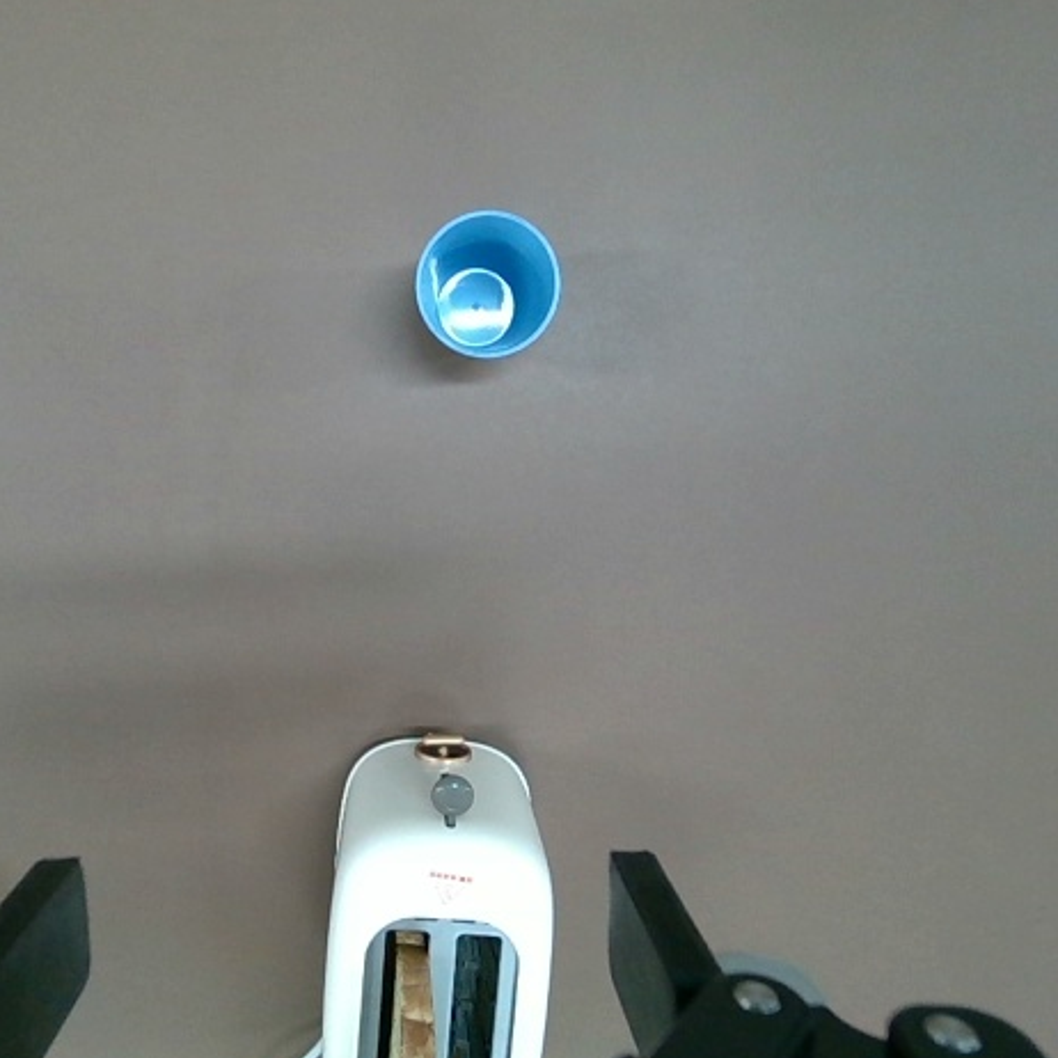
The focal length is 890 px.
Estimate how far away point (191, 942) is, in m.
0.686
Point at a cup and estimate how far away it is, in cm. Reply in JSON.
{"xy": [488, 280], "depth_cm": 60.0}
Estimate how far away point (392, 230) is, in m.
0.605
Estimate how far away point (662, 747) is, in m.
0.657
